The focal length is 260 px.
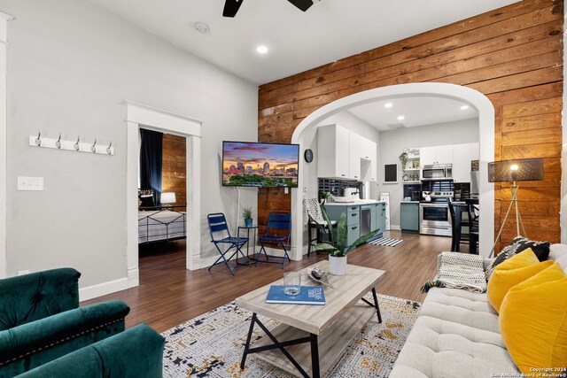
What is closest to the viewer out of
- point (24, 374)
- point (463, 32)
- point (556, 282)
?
point (24, 374)

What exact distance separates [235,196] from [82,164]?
2274 millimetres

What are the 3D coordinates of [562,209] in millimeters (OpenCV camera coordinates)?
(2688, 197, 2531)

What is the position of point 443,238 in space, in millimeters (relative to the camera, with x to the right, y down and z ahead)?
(4095, 1270, 6719)

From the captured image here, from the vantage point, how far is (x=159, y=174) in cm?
766

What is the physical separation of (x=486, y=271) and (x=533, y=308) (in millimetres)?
1306

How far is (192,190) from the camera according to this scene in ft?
13.1

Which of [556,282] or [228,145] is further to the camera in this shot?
[228,145]

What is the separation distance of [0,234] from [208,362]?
2211mm

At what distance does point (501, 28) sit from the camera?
292 centimetres

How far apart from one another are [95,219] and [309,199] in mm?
3431

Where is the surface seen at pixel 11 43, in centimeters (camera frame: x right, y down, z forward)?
(-251, -134, 242)

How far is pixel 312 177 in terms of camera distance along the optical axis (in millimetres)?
5449

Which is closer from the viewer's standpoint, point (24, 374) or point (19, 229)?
point (24, 374)

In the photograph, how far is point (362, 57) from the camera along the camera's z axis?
3.89 m

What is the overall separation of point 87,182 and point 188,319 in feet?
6.11

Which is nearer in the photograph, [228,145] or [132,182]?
[132,182]

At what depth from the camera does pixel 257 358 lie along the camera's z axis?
6.12 ft

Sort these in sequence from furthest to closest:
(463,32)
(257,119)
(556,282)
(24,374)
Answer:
(257,119)
(463,32)
(556,282)
(24,374)

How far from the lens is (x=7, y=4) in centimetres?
241

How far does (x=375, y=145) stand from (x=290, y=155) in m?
3.92

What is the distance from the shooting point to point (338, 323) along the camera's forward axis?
85.3 inches

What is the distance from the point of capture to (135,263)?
3293 millimetres
